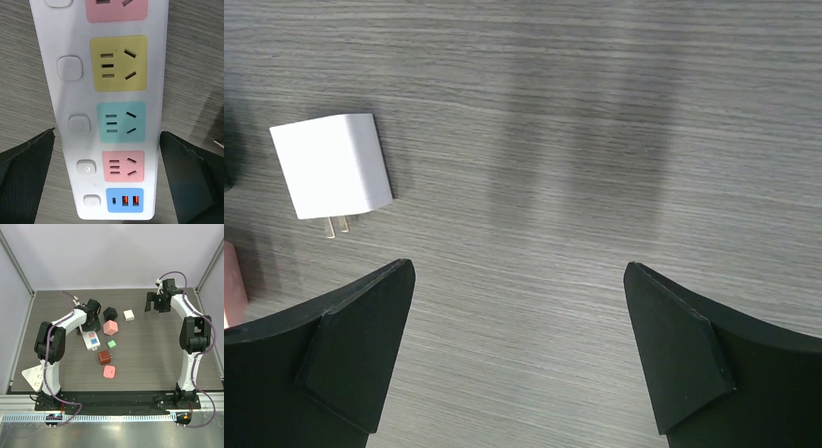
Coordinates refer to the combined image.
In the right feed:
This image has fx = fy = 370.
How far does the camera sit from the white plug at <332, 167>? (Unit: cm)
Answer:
20.6
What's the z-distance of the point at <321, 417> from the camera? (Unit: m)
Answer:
0.083
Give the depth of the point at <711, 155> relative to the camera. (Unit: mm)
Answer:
186
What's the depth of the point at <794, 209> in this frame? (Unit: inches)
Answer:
7.2
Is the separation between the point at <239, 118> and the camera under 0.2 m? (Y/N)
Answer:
N.
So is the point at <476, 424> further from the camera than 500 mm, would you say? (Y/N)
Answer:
N.
